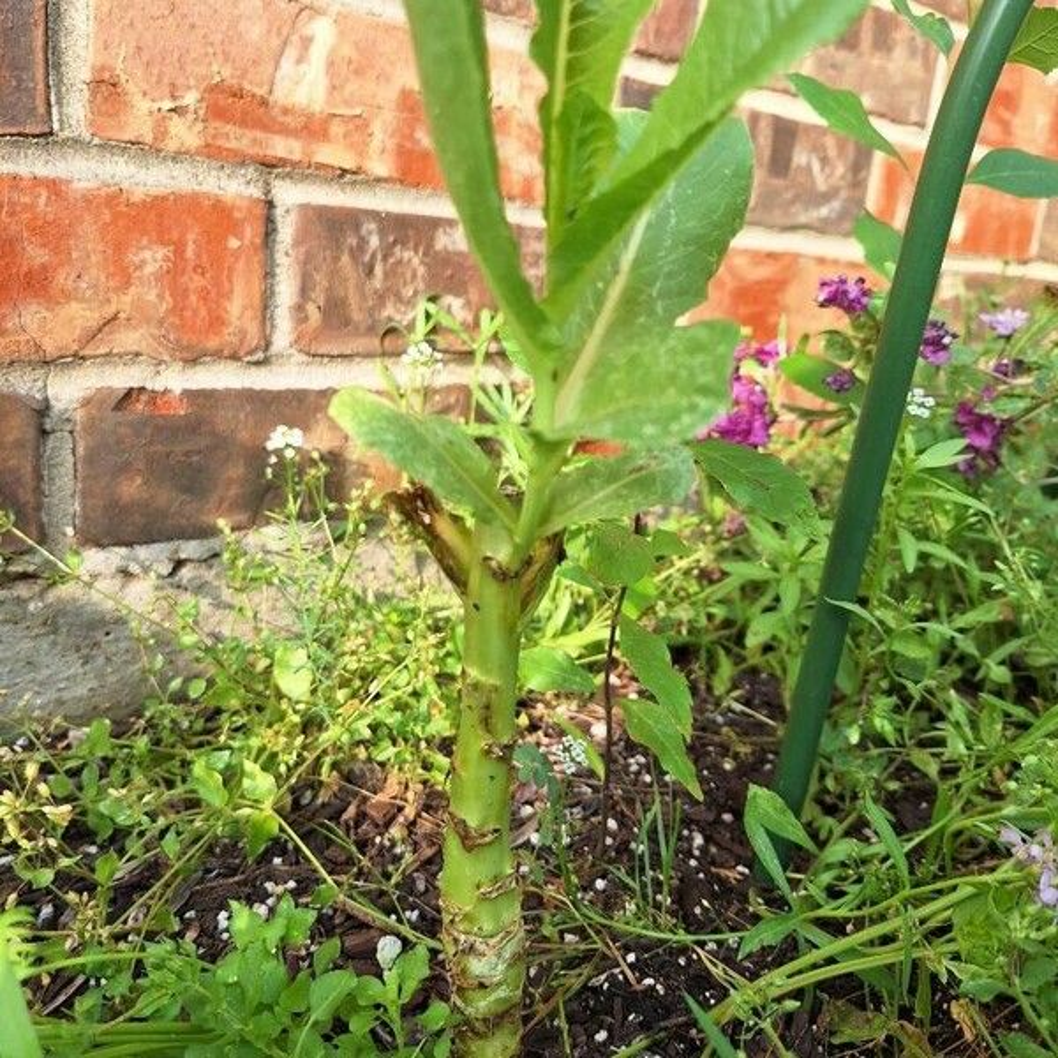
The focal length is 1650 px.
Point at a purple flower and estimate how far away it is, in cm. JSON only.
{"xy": [979, 438], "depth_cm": 84.3}
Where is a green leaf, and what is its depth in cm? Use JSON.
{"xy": [662, 245], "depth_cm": 53.1}
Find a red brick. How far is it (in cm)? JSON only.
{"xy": [203, 457], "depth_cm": 76.0}
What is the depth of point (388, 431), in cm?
49.2
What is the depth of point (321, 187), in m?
0.771
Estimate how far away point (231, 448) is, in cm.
76.8
